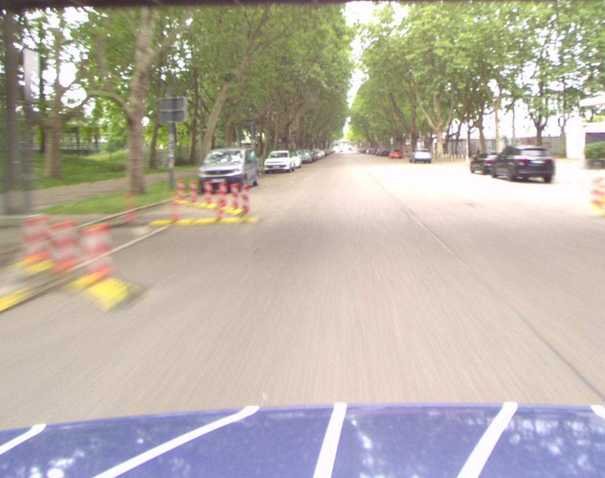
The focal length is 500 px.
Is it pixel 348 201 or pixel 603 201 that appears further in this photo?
pixel 348 201

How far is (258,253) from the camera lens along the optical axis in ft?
27.8

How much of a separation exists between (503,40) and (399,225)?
170ft

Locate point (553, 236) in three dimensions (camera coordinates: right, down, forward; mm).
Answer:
(4576, -47, 8892)

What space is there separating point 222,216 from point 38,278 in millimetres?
6661

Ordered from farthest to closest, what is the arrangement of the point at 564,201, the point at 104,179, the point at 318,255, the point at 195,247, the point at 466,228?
the point at 104,179 → the point at 564,201 → the point at 466,228 → the point at 195,247 → the point at 318,255

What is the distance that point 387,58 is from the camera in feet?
176

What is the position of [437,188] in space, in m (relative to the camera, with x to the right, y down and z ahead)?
(5.30, -1.97, 19.10)

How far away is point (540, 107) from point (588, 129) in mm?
5366

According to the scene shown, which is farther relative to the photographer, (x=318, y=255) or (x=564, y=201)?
(x=564, y=201)

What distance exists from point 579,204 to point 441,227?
22.2 feet

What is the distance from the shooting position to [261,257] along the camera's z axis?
827 cm

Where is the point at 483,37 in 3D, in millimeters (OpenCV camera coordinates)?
(17874, -19628, 45497)

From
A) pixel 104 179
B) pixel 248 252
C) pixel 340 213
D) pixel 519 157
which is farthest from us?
pixel 104 179

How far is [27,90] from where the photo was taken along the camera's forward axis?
1134cm

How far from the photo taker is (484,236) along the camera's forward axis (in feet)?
29.8

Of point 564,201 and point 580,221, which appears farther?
point 564,201

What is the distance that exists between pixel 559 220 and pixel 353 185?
10940mm

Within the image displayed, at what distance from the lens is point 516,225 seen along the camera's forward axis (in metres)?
10.3

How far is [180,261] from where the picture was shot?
833 centimetres

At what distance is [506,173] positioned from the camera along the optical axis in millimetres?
24298

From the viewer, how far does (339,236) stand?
9.61 m

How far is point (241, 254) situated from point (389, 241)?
254cm
